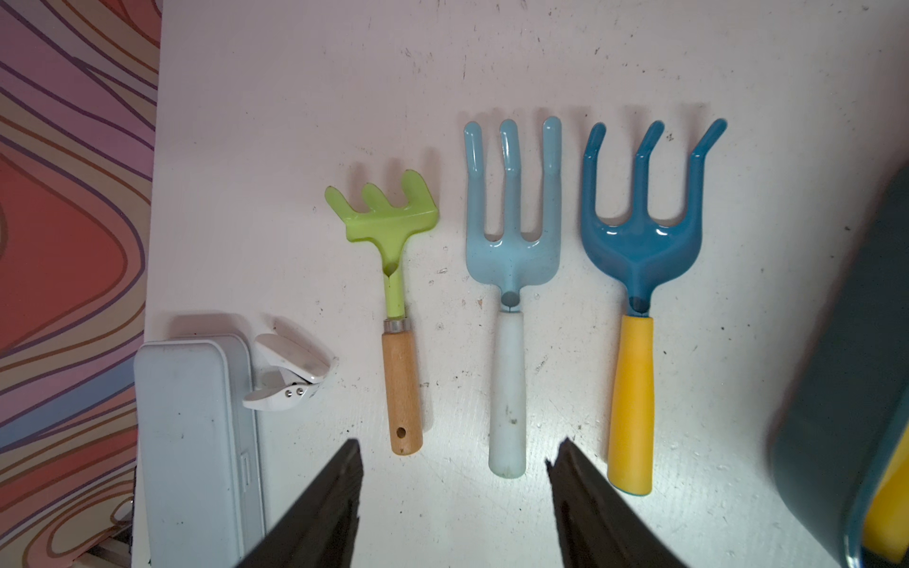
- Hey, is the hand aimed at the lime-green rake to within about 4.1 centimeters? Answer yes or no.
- no
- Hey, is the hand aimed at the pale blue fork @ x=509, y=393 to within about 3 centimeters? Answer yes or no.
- no
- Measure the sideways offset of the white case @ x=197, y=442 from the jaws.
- 19.9 centimeters left
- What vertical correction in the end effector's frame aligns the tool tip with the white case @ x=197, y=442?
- 12.7 centimeters down
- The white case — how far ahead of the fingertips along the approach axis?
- ~10.3 centimeters
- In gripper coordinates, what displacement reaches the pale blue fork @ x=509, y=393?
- 3.5 centimeters right, then 6.7 centimeters down, then 9.1 centimeters forward
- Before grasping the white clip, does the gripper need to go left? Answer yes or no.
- yes
